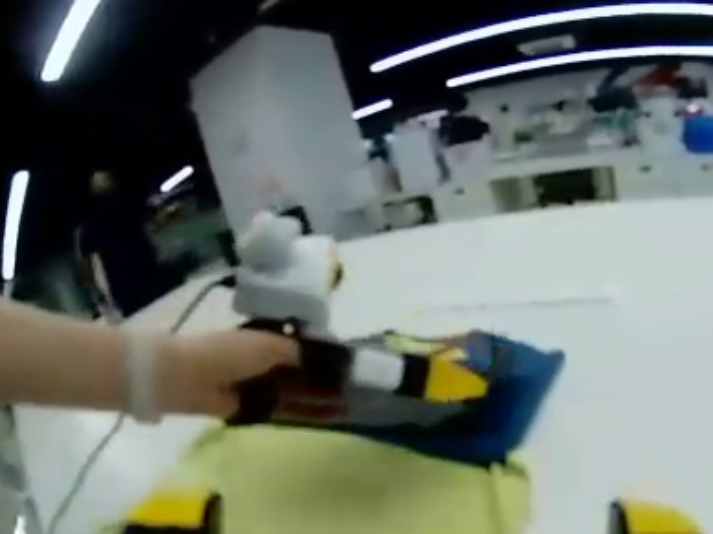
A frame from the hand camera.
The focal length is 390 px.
The surface at 236,92 — depth? I need it in cm.
=> 303 cm
The surface at 268,30 — depth? I need it in cm.
=> 286 cm
The surface at 551,100 — depth? I need it in cm.
=> 508 cm
The surface at 229,76 — depth? I need it in cm.
=> 302 cm
The surface at 516,83 — depth? I need it in cm.
=> 531 cm
The surface at 479,359 — depth? I need it in cm.
=> 37 cm
please estimate depth for the surface at 693,382
I need it in cm.
=> 21 cm
Tell me how far it is between the surface at 551,100 and the surface at 268,30. I need it in cm.
=> 439 cm
